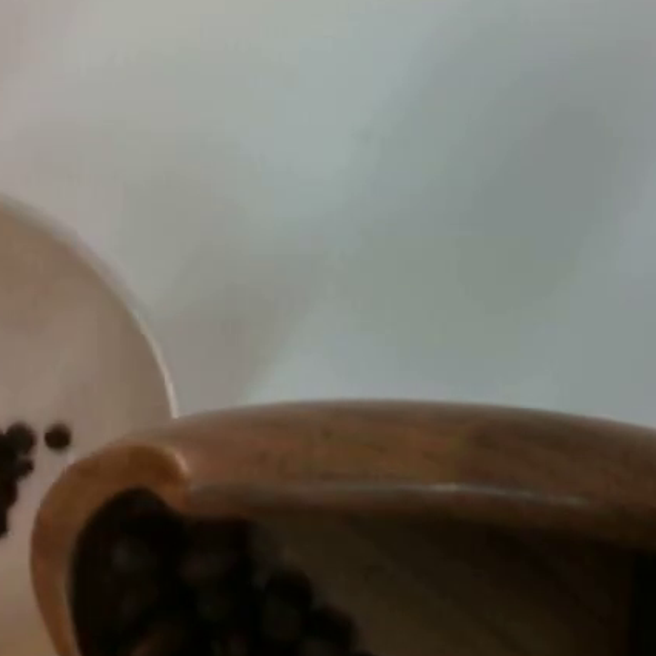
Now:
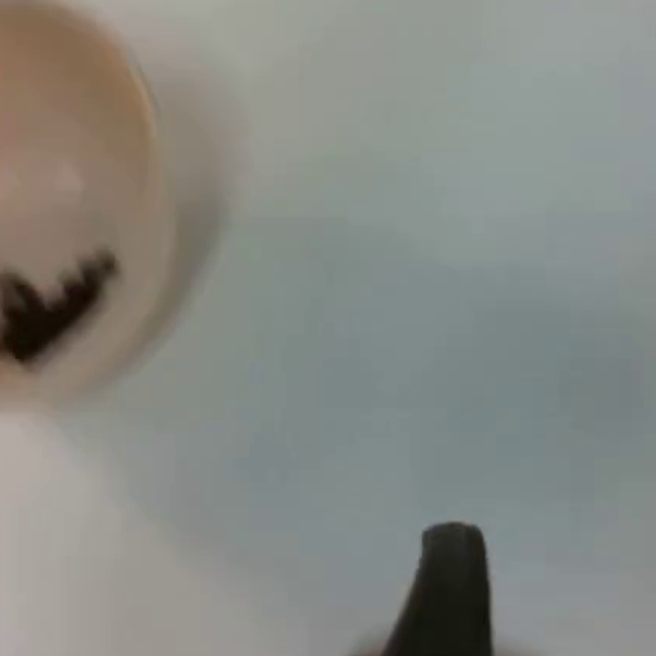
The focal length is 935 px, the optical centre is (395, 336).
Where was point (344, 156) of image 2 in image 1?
[338, 146]
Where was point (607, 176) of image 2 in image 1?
[595, 210]
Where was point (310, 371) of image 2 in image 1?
[283, 365]
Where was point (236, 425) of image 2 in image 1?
[207, 407]
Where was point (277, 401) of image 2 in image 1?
[249, 389]
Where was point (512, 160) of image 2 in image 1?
[505, 179]
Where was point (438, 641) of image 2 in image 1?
on the gripper
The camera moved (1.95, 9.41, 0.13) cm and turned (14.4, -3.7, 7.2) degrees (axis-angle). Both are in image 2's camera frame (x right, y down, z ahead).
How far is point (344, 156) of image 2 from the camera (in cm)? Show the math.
Same point in image 1: (338, 146)
Lens distortion: small
Corrected for the turn = (338, 146) rotated by (-14.4, 3.7, -7.2) degrees = (391, 388)
Parallax in y = 388 - 156 = 232 px
Pixels from centre = 388 - 336 = 52 px
Depth = (focal length × move down - pixels from centre × move ahead) / parallax = (935 × 9.41 - 52 × 0.13) / 232 = (8798.35 - 6.76) / 232 = 8791.59 / 232 = 37.9 cm
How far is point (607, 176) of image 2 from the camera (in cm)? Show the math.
Same point in image 1: (595, 210)
Lens distortion: small
Corrected for the turn = (595, 210) rotated by (-14.4, 3.7, -7.2) degrees = (655, 417)
Parallax in y = 417 - 176 = 241 px
Pixels from centre = 417 - 336 = 81 px
Depth = (focal length × move down - pixels from centre × move ahead) / parallax = (935 × 9.41 - 81 × 0.13) / 241 = (8798.35 - 10.53) / 241 = 8787.82 / 241 = 36.5 cm
